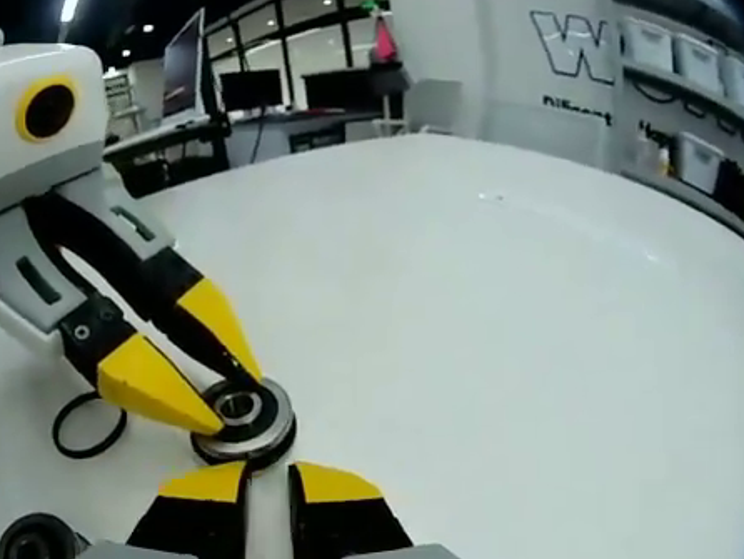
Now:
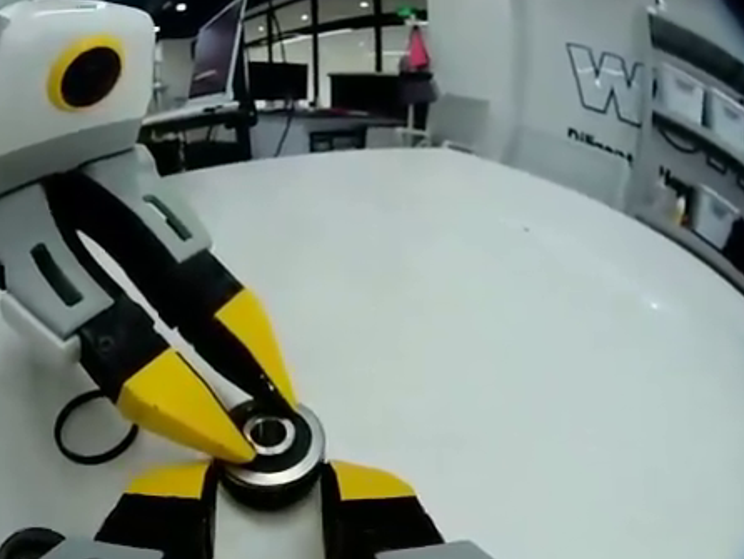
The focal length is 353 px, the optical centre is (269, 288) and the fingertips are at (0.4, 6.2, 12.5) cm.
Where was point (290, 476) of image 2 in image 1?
[258, 443]
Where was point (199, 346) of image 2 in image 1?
[170, 334]
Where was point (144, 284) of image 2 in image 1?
[117, 283]
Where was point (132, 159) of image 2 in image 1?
[99, 177]
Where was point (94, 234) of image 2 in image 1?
[71, 246]
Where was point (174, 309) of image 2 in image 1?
[143, 302]
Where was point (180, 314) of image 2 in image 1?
[149, 306]
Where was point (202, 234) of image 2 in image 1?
[165, 235]
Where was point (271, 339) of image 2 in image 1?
[230, 321]
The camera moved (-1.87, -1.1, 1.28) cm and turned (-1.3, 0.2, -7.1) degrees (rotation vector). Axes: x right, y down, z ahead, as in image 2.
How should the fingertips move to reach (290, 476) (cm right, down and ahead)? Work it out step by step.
In image 1: (258, 443)
Lens distortion: too large to triangulate
Depth by eye ~ 10.8 cm
Right of the camera ~ 0.7 cm
Down from the camera ~ 6.4 cm
From the fingertips = (right, down, depth) - fingertips = (0.7, 6.4, 10.8) - (0.4, 6.2, 12.5) = (0.3, 0.2, -1.7) cm
Between the fingers? yes
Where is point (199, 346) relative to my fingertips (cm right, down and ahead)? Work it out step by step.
In image 1: (170, 334)
Lens distortion: too large to triangulate
Depth by eye ~ 13.5 cm
Right of the camera = (x - centre x) * depth / focal length = (199 - 269) * 13.5 / 353 = -2.7 cm
Down from the camera = (y - centre y) * depth / focal length = (346 - 288) * 13.5 / 353 = 2.2 cm
From the fingertips = (right, down, depth) - fingertips = (-2.7, 2.2, 13.5) - (0.4, 6.2, 12.5) = (-3.1, -4.0, 1.0) cm
Between the fingers? no
